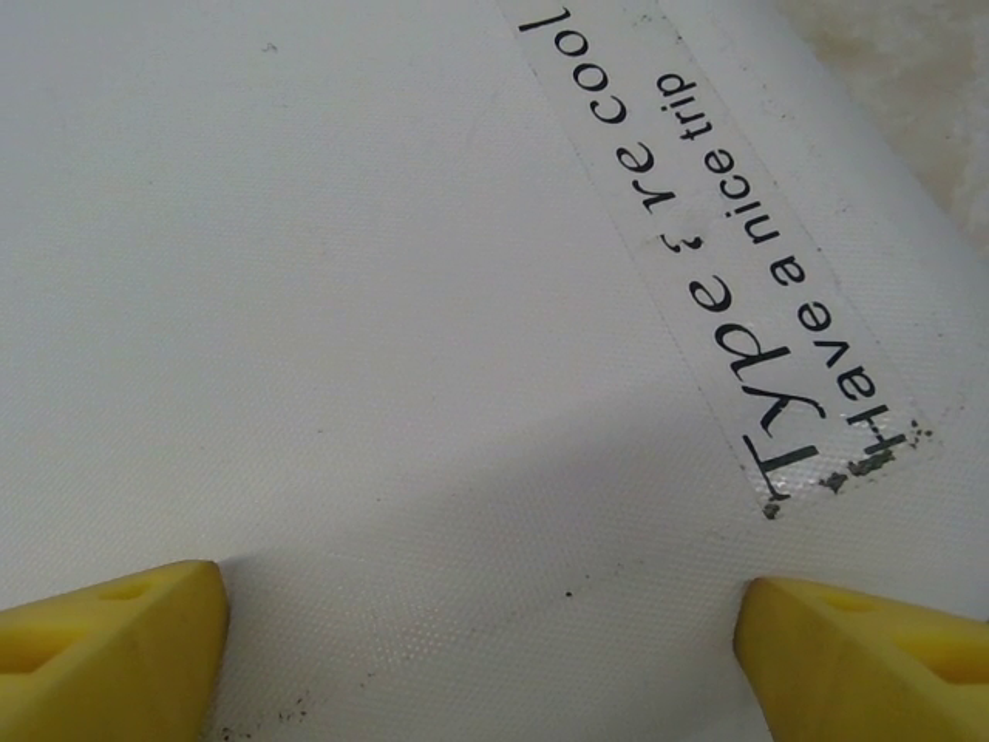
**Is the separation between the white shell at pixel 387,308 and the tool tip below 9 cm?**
yes

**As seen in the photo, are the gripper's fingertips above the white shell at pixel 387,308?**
no

